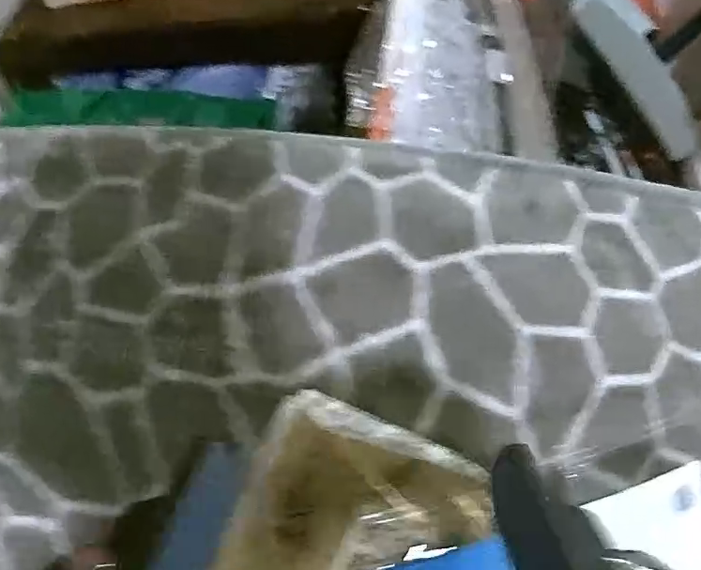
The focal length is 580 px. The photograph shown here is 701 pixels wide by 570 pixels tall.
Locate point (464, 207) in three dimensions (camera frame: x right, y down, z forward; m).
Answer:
(0.039, -0.026, 0.194)

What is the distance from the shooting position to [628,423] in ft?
0.534

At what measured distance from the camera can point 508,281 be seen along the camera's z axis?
7.23 inches

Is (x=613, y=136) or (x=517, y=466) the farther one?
(x=613, y=136)

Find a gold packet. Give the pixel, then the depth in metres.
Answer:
(334, 522), 0.153 metres

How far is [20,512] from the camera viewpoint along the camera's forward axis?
6.19 inches

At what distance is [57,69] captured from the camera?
568 millimetres

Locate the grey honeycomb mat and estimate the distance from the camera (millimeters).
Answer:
(372, 278), 185 millimeters

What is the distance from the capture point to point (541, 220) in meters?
0.192

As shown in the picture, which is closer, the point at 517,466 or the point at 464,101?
the point at 517,466

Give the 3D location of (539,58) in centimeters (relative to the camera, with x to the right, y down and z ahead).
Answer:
(15.8, -19.2, 44.3)

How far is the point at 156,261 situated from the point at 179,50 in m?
0.448

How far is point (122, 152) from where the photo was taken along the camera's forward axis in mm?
209

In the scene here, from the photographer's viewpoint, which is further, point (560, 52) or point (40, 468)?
point (560, 52)

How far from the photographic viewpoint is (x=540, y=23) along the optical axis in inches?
17.93

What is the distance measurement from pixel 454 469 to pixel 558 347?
0.169ft

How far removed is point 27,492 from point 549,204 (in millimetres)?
204

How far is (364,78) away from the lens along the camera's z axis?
1.287 ft

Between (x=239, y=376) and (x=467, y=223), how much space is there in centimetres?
9.0
